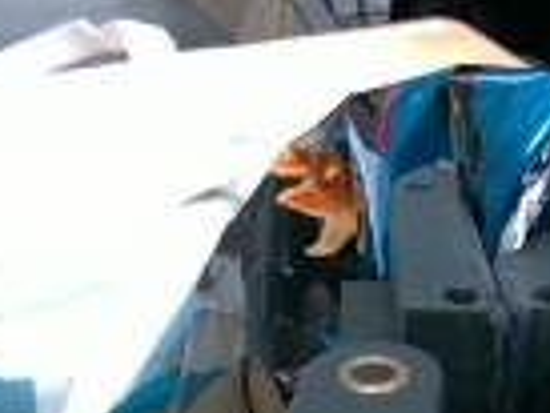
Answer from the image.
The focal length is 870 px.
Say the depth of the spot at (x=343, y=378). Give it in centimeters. Depth: 7.2 centimeters.
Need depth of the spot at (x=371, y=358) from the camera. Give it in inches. Close to 2.9 inches.
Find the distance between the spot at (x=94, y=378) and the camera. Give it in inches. Estimated at 10.0 inches.
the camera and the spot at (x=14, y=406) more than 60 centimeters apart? no
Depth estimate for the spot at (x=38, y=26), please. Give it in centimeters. 192.9 centimeters, roughly.
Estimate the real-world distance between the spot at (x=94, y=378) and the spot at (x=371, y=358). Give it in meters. The distance is about 0.191 meters.
